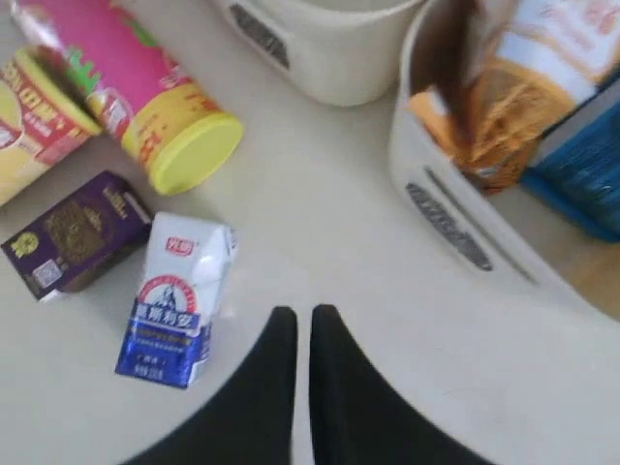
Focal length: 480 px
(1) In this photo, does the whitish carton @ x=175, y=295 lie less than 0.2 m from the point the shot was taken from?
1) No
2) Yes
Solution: 1) No
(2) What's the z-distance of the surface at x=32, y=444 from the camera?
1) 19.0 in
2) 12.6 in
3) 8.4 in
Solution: 2) 12.6 in
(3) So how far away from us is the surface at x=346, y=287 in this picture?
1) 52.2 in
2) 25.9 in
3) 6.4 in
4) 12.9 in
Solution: 4) 12.9 in
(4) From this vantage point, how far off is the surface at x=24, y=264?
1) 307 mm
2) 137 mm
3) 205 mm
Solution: 1) 307 mm
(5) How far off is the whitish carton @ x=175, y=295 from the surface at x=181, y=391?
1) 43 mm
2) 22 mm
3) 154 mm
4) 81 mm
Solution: 4) 81 mm
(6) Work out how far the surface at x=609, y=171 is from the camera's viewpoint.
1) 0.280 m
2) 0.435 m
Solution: 1) 0.280 m
